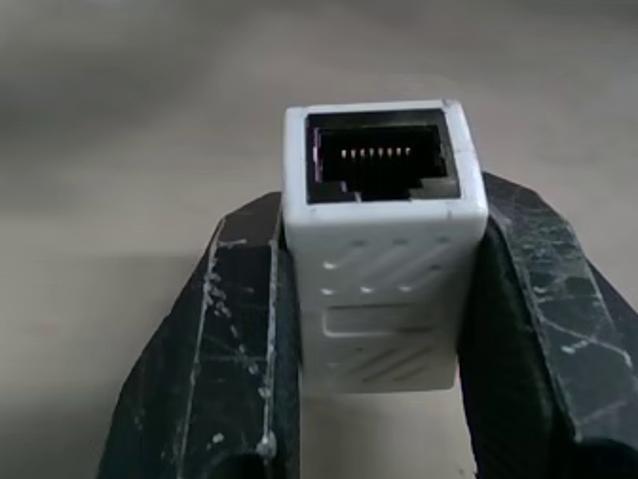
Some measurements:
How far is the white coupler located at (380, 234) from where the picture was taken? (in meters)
0.078 meters
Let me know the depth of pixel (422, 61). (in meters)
0.147 meters
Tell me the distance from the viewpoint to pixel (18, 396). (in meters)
0.098 meters
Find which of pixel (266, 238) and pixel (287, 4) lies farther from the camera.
pixel (287, 4)
